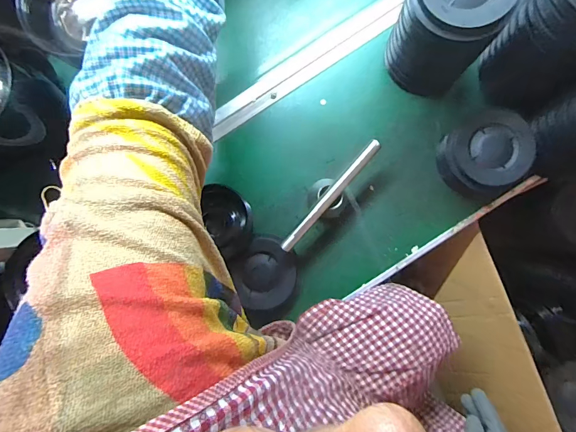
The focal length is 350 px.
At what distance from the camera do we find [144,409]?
0.555 ft

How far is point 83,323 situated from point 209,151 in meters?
0.198

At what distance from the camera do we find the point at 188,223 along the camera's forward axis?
0.846ft

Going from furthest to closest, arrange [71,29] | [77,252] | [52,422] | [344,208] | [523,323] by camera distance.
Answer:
[523,323] → [344,208] → [71,29] → [77,252] → [52,422]

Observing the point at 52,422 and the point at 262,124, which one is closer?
the point at 52,422

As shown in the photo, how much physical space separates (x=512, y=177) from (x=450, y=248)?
6.79 inches

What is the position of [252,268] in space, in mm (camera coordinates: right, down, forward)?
(-54, 79, 528)

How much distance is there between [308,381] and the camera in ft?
0.990

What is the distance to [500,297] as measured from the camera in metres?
0.580

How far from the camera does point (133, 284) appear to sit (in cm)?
20.0

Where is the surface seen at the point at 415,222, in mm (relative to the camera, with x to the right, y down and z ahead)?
(203, 11, 557)

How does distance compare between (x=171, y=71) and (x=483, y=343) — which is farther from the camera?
(x=483, y=343)

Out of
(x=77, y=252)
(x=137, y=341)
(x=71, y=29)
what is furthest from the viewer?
(x=71, y=29)

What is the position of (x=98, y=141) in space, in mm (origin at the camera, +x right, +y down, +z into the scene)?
(-139, -54, 256)

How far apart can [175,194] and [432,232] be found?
43.7 cm

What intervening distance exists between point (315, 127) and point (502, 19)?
0.274 m

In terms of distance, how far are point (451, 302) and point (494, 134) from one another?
301mm

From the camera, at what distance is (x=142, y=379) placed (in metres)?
0.175

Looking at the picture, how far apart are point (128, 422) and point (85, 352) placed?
1.57 inches

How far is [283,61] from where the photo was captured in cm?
57.1

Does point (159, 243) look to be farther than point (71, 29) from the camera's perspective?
No

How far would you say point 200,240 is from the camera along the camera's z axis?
0.272m

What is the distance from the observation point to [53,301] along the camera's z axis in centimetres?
18.1
